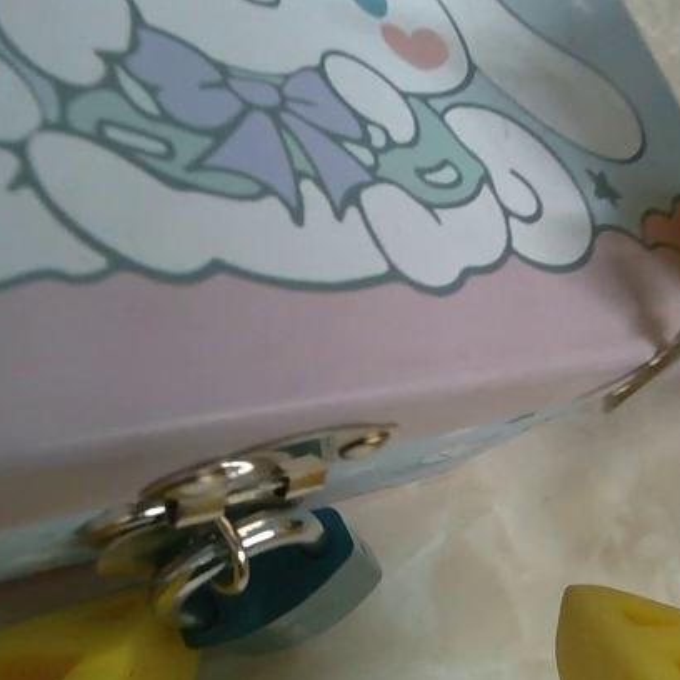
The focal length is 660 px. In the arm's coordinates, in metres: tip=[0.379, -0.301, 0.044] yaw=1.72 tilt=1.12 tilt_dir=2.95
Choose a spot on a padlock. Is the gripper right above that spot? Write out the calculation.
Padlock: pixel (295, 579)
Where the gripper would land: (289, 642)
Error right in the image ≈ -0.016 m
Error up in the image ≈ 0.002 m
Image right, in the arm's axes = (cos(yaw), sin(yaw)) = (cos(1.72), sin(1.72)) = (-0.149, 0.989)
Image up, in the arm's axes = (-sin(yaw), cos(yaw)) = (-0.989, -0.149)
Move = error right · image right + error up · image up = -0.016 · (-0.149, 0.989) + 0.002 · (-0.989, -0.149) = (0.000, -0.016) m
Goal = tip + move = (0.379, -0.301) + (0.000, -0.016) = (0.379, -0.317) m
Distance to move = √(0.000² + (-0.016)²) = 0.016 m
Lined up (within 0.02 m)? 0.016 < 0.02, so yes
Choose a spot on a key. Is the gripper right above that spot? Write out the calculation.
Key: pixel (677, 350)
Where the gripper would land: (289, 642)
Error right in the image ≈ 0.010 m
Error up in the image ≈ 0.024 m
Image right, in the arm's axes = (cos(yaw), sin(yaw)) = (cos(1.72), sin(1.72)) = (-0.149, 0.989)
Image up, in the arm's axes = (-sin(yaw), cos(yaw)) = (-0.989, -0.149)
Move = error right · image right + error up · image up = 0.010 · (-0.149, 0.989) + 0.024 · (-0.989, -0.149) = (-0.025, 0.006) m
Goal = tip + move = (0.379, -0.301) + (-0.025, 0.006) = (0.354, -0.295) m
Distance to move = √((-0.025)² + 0.006²) = 0.026 m
Lined up (within 0.02 m)? 0.026 ≥ 0.02, so no
